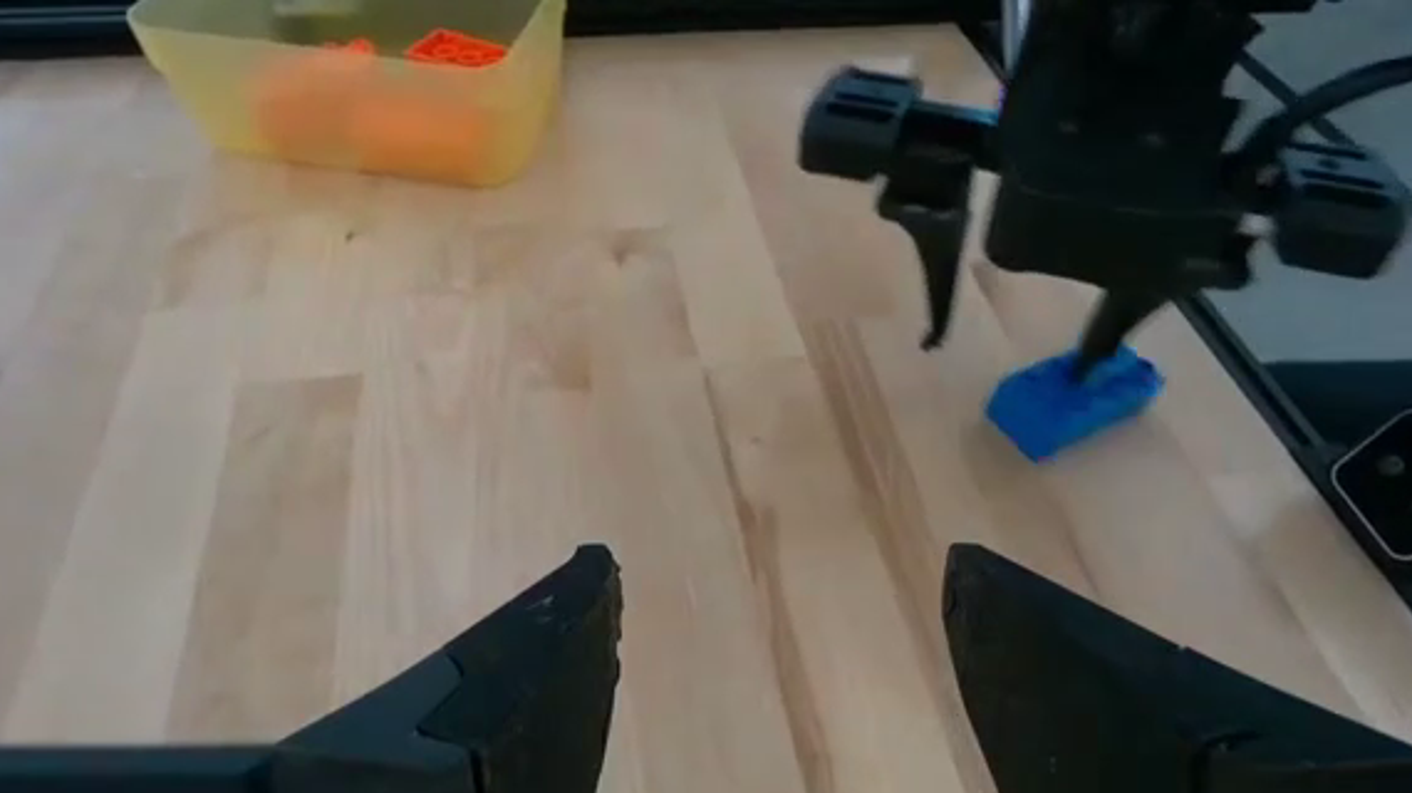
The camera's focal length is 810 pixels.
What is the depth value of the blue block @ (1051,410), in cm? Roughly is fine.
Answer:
About 31 cm.
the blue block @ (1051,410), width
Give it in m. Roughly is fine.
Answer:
It measures about 0.03 m.
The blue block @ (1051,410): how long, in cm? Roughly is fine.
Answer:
It's about 6 cm long.
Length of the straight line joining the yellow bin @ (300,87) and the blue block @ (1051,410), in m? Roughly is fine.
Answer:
Just about 0.37 m.
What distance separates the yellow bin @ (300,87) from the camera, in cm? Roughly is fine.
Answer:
Estimated at 38 cm.
